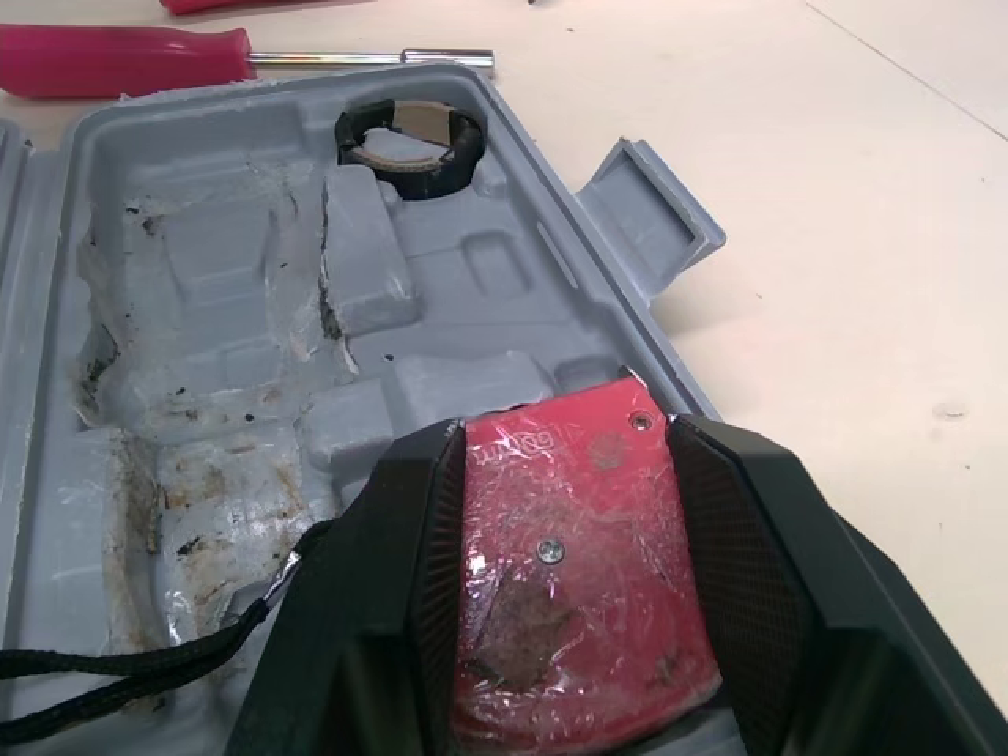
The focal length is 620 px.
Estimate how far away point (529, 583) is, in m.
0.090
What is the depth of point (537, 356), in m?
0.144
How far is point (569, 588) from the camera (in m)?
0.090
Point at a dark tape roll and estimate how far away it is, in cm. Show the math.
Pixel: (443, 125)
Endpoints: (337, 150), (484, 150)
Size in pixels = 484 - 337 = 147 px
Actual size ≈ 4.2 cm
Depth = focal length × actual size / size in pixels = 620 × 4.2 / 147 = 17.7 cm
